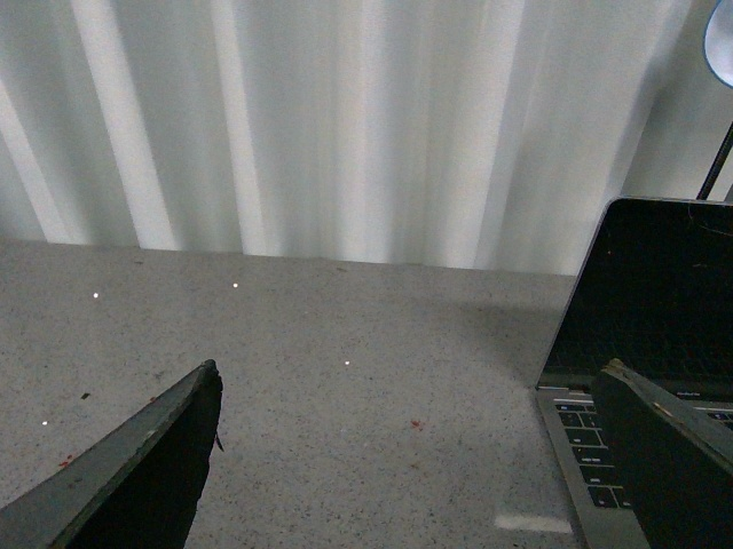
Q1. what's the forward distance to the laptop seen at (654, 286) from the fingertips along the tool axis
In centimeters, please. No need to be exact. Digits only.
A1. 24

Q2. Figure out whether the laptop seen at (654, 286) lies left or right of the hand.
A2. right

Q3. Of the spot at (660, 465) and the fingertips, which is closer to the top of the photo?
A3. the fingertips

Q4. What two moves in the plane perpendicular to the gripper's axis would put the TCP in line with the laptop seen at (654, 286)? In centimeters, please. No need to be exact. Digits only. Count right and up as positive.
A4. [23, -12]

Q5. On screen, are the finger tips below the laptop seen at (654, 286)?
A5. yes

